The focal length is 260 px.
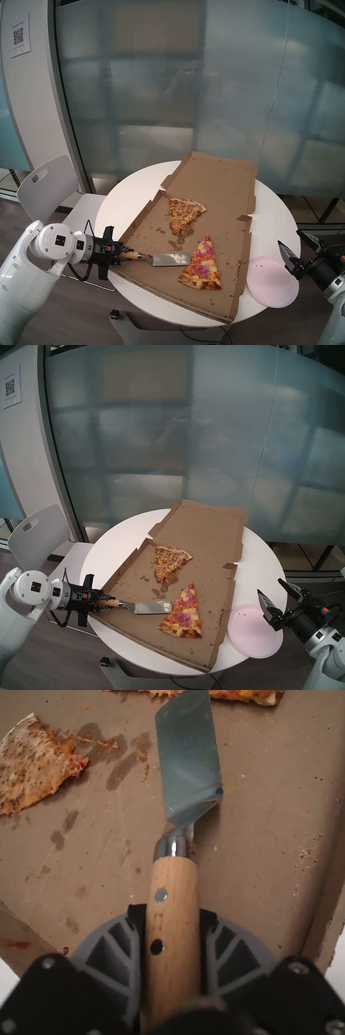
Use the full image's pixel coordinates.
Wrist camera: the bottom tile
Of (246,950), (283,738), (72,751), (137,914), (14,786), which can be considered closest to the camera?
(246,950)

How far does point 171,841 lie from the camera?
0.411 ft

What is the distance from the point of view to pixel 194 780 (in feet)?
0.458

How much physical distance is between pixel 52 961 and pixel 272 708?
215 mm

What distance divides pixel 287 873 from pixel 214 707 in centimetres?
15.4

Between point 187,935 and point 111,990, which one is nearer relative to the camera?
point 111,990

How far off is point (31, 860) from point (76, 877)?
6.8 cm

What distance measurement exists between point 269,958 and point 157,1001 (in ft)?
0.139

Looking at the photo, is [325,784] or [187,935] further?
[325,784]

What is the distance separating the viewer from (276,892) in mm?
147

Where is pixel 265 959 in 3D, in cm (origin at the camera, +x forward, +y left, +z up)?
(8.5, -3.0, -3.2)

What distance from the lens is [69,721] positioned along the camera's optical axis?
301 millimetres

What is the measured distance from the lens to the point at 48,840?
24.7cm

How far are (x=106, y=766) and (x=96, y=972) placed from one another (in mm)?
210

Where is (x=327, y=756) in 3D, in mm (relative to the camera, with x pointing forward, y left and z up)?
(156, -101, 67)

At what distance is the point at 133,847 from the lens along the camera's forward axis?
0.660ft

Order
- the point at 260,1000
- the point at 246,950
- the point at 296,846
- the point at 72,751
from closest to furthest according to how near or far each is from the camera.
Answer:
1. the point at 260,1000
2. the point at 246,950
3. the point at 296,846
4. the point at 72,751

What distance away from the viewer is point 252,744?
0.600 ft

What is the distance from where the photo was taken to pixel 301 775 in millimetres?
160

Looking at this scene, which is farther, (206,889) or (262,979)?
(206,889)

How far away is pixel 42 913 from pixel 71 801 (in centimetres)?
10.9

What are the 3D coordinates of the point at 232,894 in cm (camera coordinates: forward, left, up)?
(15.8, -3.6, -2.0)

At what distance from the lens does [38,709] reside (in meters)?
0.354
